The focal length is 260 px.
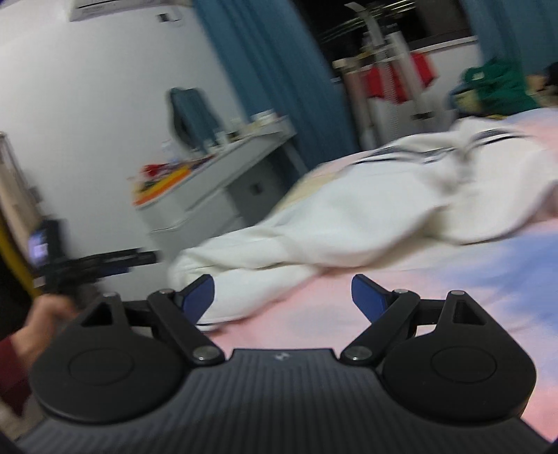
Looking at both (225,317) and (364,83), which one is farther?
(364,83)

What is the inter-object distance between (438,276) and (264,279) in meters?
0.25

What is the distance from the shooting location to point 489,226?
0.24 m

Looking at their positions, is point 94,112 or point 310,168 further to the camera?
point 310,168

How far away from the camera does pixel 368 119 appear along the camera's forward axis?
123.4 centimetres

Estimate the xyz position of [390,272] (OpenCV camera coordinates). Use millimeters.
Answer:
(150, 76, 338)

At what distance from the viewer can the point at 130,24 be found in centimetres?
129.2

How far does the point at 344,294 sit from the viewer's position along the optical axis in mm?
348

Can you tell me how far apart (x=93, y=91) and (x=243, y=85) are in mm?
1264

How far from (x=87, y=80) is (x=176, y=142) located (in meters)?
0.80

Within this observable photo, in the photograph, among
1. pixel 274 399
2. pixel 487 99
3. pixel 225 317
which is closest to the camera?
pixel 274 399

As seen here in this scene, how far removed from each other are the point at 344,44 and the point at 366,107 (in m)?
1.36

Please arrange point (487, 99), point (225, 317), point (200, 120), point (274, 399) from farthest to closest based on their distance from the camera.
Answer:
point (200, 120)
point (487, 99)
point (225, 317)
point (274, 399)

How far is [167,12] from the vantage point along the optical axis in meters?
1.54

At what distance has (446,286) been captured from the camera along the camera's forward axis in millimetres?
264

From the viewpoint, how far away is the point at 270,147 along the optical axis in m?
1.77

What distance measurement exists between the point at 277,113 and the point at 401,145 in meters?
1.79

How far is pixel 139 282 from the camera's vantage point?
139.5 cm

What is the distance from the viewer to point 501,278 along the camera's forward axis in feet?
0.71

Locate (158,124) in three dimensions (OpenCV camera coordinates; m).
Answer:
(-0.841, -0.626, 1.525)

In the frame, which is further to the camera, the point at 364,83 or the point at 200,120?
the point at 200,120

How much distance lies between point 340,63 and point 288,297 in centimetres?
97.3

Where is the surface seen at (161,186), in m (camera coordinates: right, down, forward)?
(-0.618, -0.161, 1.213)
